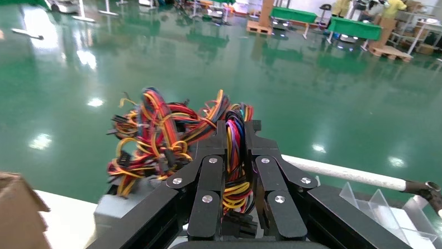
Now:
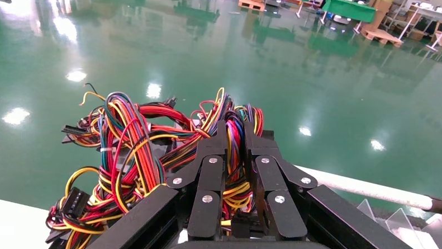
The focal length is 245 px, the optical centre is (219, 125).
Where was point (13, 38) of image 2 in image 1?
[44, 69]
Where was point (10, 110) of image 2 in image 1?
[41, 131]
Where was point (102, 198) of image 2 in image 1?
[141, 155]
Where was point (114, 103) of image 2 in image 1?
[148, 93]
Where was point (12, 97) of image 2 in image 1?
[44, 119]
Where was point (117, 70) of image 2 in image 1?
[135, 93]
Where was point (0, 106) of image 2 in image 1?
[33, 128]
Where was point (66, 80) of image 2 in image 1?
[89, 104]
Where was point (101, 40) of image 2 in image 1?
[121, 67]
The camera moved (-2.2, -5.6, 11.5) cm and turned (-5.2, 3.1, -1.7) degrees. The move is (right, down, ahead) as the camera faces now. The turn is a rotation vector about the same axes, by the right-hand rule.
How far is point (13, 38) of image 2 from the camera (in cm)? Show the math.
Match in image 1: (44, 69)
Lens distortion: small
Without the rotation = (44, 69) rotated by (5.2, -3.1, 1.7) degrees = (20, 36)
Parallax in x = 20 - 13 = 7 px, too small to triangulate
Depth ≈ 236.3 cm
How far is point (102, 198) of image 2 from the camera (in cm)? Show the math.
Match in image 1: (141, 155)
Lens distortion: small
Without the rotation = (141, 155) rotated by (5.2, -3.1, 1.7) degrees = (126, 130)
Parallax in y = 130 - 198 = -68 px
Pixels from centre = 130 - 125 = 5 px
Depth = (focal length × move down - pixels from centre × move ahead) / parallax = (245 × (-5.6) - 5 × 11.5) / (-68) = (-1372 - 57.5) / (-68) = -1429.5 / (-68) = 21.0 cm
